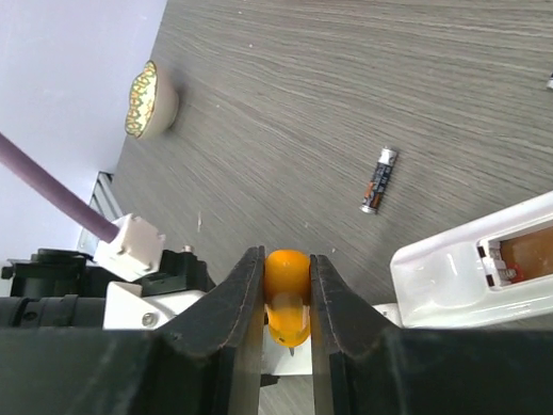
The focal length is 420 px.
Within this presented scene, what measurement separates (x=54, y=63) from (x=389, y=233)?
0.610m

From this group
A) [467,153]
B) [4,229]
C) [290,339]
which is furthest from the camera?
[4,229]

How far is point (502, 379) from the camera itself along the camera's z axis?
3.1 cm

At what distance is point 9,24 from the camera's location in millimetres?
594

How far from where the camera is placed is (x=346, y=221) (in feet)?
0.926

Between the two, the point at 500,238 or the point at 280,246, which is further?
the point at 280,246

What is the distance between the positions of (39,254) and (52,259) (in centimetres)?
1.4

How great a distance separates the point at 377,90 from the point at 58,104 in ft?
1.899

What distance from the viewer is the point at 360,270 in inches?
10.51

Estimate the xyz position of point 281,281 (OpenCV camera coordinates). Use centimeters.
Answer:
(0.2, 2.2, 12.8)

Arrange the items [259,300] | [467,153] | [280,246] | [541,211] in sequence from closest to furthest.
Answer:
[259,300], [541,211], [467,153], [280,246]

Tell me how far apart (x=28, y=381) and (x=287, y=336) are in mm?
117

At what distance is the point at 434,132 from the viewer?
239 millimetres

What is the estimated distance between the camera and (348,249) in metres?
0.277

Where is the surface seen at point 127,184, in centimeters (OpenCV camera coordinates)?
(-22.6, -3.6, 64.2)

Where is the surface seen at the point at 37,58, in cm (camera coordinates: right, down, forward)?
(-35.3, -22.1, 62.9)

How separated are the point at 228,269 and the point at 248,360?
1.030ft

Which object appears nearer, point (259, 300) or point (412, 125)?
point (259, 300)

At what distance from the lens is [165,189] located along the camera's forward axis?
0.528 m

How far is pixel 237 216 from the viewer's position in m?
0.391

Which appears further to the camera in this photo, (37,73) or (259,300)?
(37,73)

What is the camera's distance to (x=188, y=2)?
1.841ft

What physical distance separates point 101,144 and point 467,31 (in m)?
0.654
